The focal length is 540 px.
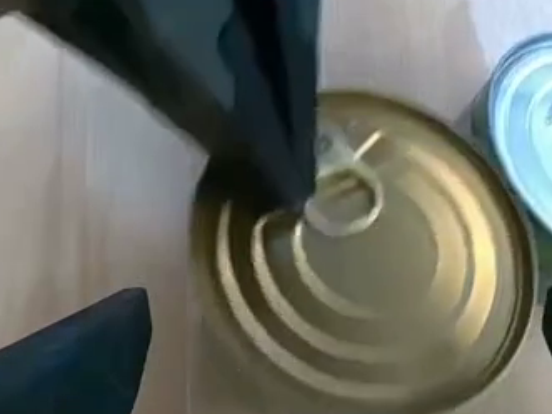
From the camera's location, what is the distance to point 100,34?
9.3cm

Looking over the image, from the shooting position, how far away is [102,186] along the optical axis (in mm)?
205

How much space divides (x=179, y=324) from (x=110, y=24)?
0.120 meters

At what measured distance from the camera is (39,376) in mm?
71

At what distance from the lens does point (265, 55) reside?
12.5 cm

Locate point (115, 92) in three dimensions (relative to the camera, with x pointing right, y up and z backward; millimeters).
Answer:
(-64, 46, -223)

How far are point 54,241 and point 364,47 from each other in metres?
0.155

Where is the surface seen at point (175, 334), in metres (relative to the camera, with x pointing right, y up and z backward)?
(-0.034, -0.044, -0.187)

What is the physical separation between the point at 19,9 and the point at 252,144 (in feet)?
0.182

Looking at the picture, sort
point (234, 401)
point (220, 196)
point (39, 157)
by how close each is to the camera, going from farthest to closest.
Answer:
point (39, 157)
point (234, 401)
point (220, 196)

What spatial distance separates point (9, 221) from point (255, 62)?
119mm

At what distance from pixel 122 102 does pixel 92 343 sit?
154mm

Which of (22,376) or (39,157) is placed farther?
(39,157)

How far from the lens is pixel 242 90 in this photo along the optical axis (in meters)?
0.121

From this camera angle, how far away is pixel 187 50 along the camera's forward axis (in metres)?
0.104

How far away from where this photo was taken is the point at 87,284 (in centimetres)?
18.9

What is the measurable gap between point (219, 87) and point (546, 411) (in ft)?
0.424

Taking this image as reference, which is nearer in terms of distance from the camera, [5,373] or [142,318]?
[5,373]

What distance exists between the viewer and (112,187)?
205 millimetres

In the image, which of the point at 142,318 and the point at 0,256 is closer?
the point at 142,318

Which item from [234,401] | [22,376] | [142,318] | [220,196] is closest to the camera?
[22,376]

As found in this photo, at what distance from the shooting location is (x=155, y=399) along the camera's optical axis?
0.177 m

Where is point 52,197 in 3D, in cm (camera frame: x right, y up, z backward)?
(-8.1, 0.3, -20.0)
